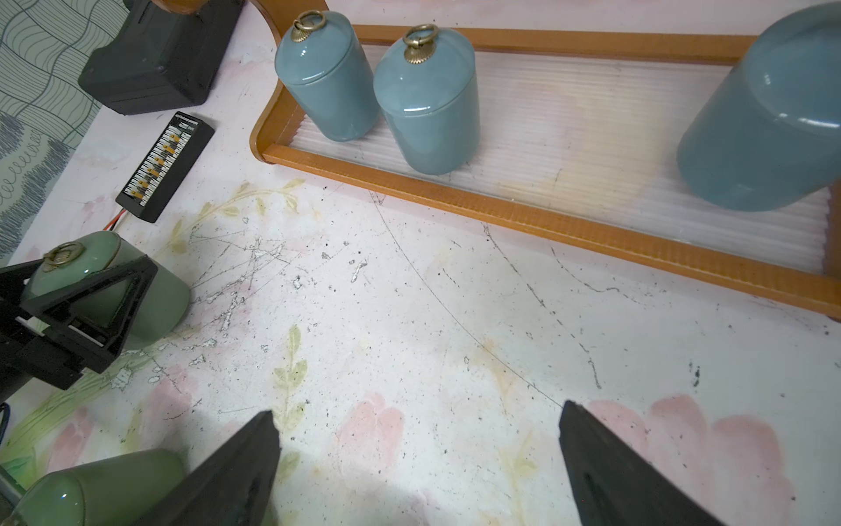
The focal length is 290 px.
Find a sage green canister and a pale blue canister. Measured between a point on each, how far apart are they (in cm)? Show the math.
Sage green canister: pixel (100, 250), depth ≈ 25.5 cm
Pale blue canister: pixel (322, 68), depth ≈ 23.8 cm
Difference across the image ≈ 24.1 cm
Depth difference = 25.5 − 23.8 = 1.7 cm
Distance = √(difference across the image² + depth difference²) = √(24.1² + 1.7²) = 24.2 cm
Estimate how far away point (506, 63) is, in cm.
29.9
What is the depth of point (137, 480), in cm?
23.2
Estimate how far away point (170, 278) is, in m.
0.305
